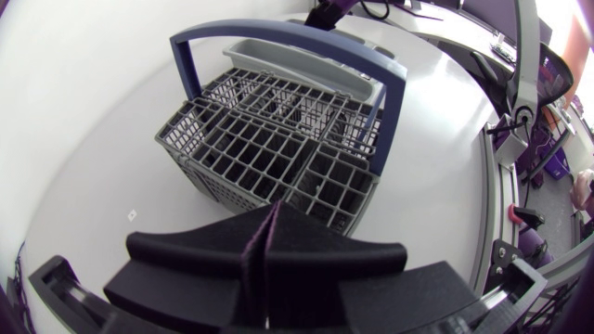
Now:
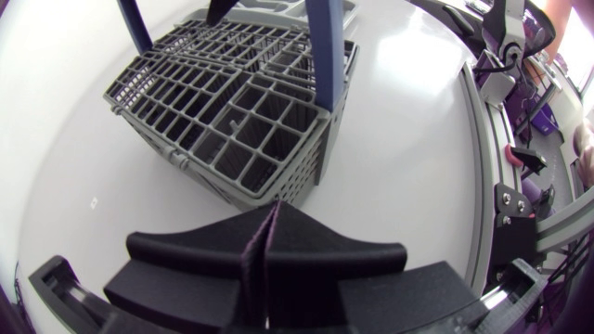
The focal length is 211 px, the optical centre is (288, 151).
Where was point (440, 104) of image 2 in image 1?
[459, 164]
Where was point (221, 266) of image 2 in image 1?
on the gripper
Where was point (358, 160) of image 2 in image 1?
[386, 213]
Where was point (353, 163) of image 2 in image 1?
[381, 215]
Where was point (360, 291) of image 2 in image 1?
on the gripper
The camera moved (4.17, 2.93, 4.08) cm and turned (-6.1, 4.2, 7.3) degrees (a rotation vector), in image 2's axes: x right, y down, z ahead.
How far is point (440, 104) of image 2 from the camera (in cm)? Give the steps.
In image 1: (459, 164)
Lens distortion: too large to triangulate
Depth ≈ 27.3 cm
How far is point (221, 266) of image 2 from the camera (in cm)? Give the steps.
In image 1: it moves with the camera, so can't triangulate
Depth ≈ 3.6 cm
